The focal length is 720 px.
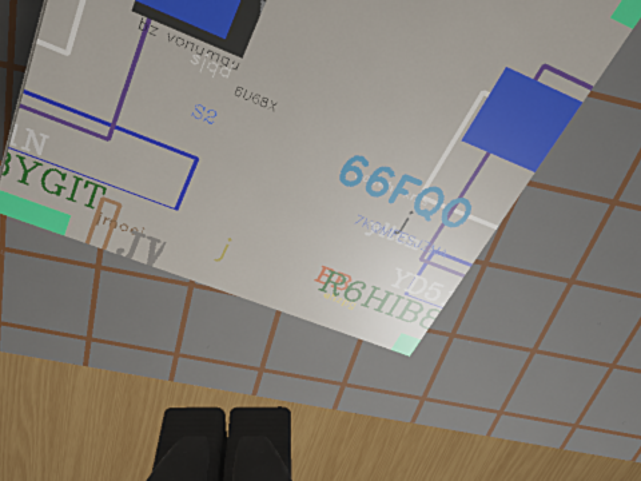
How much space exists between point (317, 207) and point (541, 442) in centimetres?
15.4

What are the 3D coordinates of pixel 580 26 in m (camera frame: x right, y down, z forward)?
(0.066, -0.054, 0.186)

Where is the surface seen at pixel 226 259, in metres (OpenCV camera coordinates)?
(-0.028, 0.006, 0.217)

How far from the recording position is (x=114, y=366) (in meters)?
0.265

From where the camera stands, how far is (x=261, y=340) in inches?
10.30

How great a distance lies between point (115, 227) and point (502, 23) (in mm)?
120

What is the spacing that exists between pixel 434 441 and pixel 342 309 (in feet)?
3.773

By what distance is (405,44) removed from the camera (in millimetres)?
186

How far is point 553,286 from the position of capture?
255 millimetres

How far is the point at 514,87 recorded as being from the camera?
19.3 cm

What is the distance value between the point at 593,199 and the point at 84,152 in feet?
0.520

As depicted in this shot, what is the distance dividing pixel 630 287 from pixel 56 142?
19.5 cm

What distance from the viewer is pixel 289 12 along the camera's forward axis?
0.591ft

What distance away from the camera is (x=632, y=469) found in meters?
1.370

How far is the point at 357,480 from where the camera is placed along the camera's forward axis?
4.446 ft

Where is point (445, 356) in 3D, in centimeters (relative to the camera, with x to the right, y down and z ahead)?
(4.6, 4.3, 26.9)

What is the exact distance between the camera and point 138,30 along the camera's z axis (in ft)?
0.592
